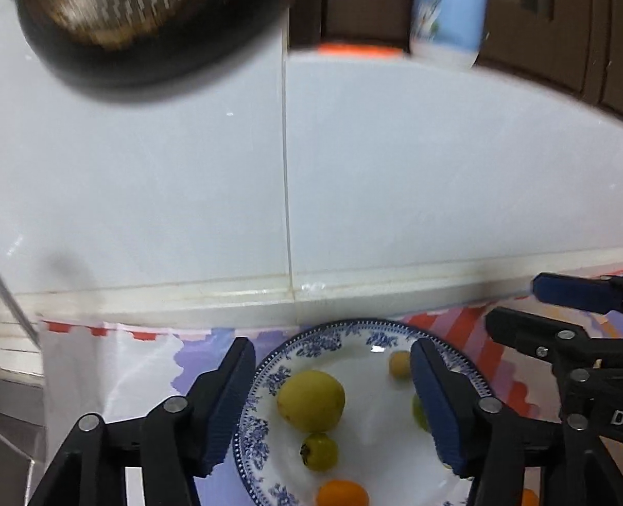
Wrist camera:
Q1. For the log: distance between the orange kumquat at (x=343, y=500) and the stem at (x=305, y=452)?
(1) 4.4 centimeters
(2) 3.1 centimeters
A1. 1

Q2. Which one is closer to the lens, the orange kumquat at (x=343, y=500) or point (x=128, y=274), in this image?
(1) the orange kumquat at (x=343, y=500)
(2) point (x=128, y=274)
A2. 1

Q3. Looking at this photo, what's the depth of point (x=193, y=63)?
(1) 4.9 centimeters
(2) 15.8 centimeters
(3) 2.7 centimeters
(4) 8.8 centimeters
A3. 2

